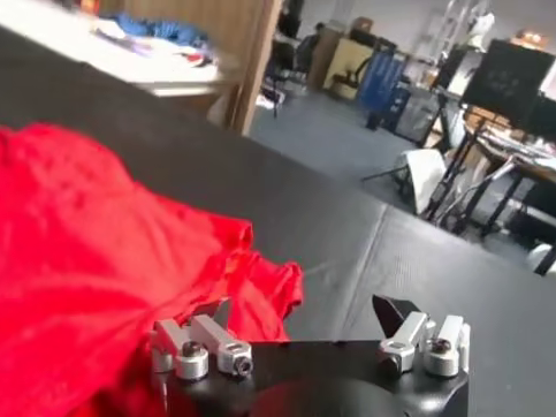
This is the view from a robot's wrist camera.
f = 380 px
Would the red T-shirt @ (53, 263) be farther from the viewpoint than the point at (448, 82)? Nope.
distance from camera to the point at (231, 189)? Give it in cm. 42.3 cm.
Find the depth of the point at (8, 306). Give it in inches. 7.2 in.
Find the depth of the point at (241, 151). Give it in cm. 53.4 cm.
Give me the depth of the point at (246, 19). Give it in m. 1.345 m.
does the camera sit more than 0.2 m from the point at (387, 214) Yep.
